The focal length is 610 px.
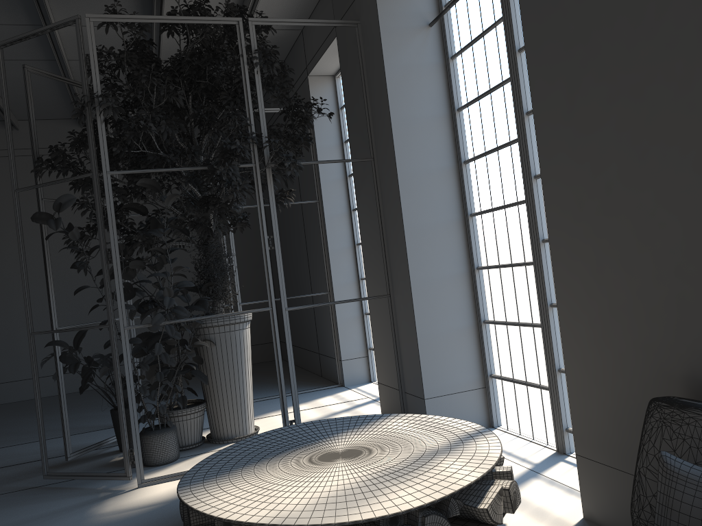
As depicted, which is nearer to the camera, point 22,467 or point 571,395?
point 571,395

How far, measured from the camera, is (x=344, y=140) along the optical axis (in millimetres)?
7390

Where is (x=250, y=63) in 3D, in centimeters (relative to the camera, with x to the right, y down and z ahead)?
(-78, -155, 472)

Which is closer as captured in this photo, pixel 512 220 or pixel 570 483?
pixel 570 483

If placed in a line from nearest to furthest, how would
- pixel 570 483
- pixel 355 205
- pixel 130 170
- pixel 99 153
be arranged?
pixel 570 483 < pixel 130 170 < pixel 99 153 < pixel 355 205

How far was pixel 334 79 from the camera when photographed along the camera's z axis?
7415 millimetres

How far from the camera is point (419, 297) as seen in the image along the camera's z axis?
466 centimetres

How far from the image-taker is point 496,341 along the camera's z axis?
463cm

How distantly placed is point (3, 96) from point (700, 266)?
4.79 meters

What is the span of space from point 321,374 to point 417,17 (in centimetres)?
493

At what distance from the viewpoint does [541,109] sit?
2.96 meters

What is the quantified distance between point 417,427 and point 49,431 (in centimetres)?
487

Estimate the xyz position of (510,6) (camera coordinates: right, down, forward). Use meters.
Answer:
(1.04, -1.68, 3.98)

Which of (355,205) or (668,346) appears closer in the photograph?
(668,346)

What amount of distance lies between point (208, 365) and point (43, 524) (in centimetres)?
179

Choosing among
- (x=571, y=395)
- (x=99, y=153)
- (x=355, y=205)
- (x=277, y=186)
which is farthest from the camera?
(x=277, y=186)

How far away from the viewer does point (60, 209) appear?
420 centimetres

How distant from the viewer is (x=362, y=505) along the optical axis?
8.32ft

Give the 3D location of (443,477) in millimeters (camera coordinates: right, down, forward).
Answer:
(417, 965, 2729)

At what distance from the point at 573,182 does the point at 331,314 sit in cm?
482

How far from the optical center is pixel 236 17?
4.71m

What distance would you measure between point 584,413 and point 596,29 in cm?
174

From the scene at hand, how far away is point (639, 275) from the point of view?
2490 mm
